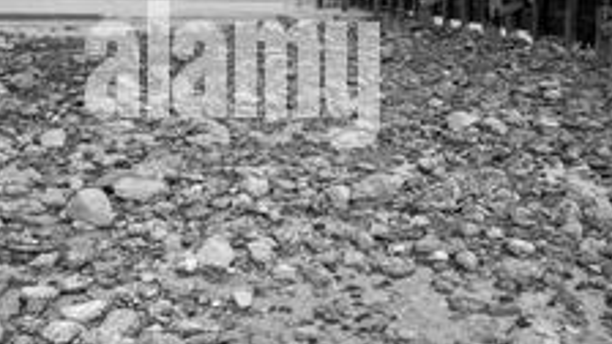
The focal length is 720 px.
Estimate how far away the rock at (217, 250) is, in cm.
435.0
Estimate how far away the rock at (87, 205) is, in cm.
491.4
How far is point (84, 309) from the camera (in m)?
3.73
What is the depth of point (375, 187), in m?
5.42
